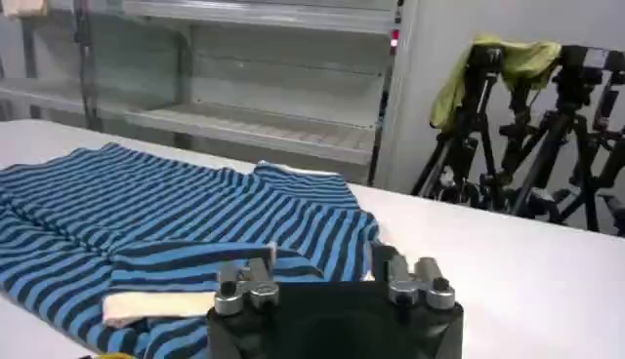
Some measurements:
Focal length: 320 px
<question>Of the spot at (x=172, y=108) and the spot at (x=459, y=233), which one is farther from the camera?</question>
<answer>The spot at (x=172, y=108)</answer>
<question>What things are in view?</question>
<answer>Striped garment, white table, shelves, tripods, cloth, gripper</answer>
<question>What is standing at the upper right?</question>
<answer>Black tripods</answer>
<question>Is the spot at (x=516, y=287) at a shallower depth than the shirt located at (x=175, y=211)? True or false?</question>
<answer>True</answer>
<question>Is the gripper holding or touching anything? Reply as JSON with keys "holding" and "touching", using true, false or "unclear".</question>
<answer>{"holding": false, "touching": "unclear"}</answer>
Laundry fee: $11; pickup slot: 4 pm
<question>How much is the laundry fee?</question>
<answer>The laundry fee is $11.</answer>
